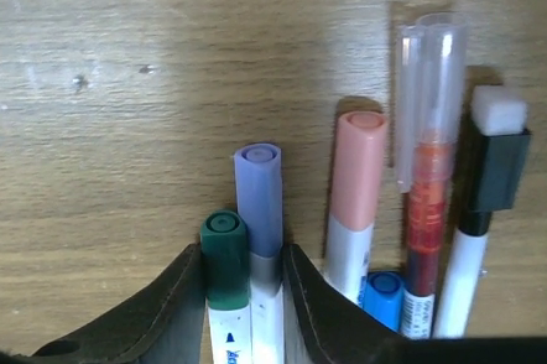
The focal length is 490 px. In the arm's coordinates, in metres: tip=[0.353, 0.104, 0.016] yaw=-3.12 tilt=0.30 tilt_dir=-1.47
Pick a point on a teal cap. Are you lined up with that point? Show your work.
Teal cap: pixel (223, 234)
Spot straight below the gripper: (243, 255)
Offset right in the image ≈ -0.004 m
Offset up in the image ≈ 0.017 m
Image right, in the arm's axes = (cos(yaw), sin(yaw)) = (cos(-3.12), sin(-3.12)) = (-1.000, -0.022)
Image up, in the arm's axes = (-sin(yaw), cos(yaw)) = (0.022, -1.000)
Move = offset right · image right + offset up · image up = -0.004 · (-1.000, -0.022) + 0.017 · (0.022, -1.000) = (0.004, -0.017) m
New position = tip + move = (0.353, 0.104) + (0.004, -0.017) = (0.357, 0.087) m
Length of the move = √(0.004² + (-0.017)²) = 0.017 m
Lined up (within 0.02 m)? 0.017 < 0.02, so yes
